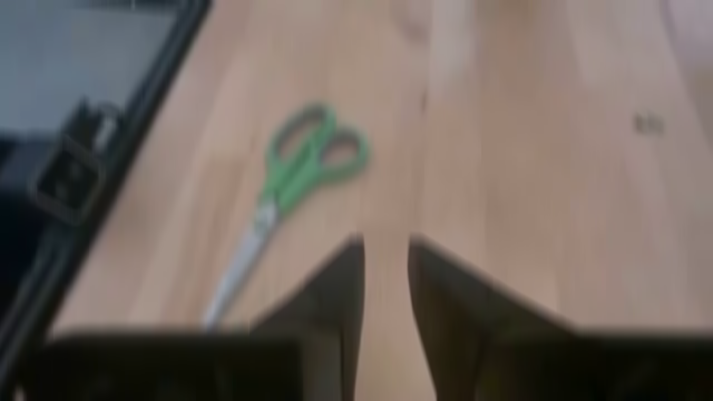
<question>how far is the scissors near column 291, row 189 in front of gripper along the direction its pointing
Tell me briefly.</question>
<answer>The axial distance from the jaws to the scissors near column 291, row 189 is 15.7 centimetres.</answer>
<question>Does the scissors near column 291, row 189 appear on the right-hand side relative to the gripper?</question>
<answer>No.</answer>
